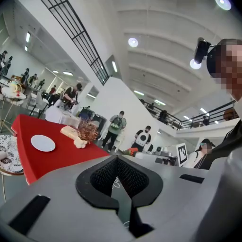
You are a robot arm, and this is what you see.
estimated 3D distance, the spot at <79, 129> to the spot at <102, 66> - 4.4m.
lens-to-spot at <84, 153> distance - 0.5m.
the spot at <116, 78> camera depth - 4.1m.
distance between the spot at <84, 153> and the spot at <109, 82> - 4.5m.
depth to the spot at <109, 82> - 4.1m.
the spot at <127, 77> z-depth - 6.3m.
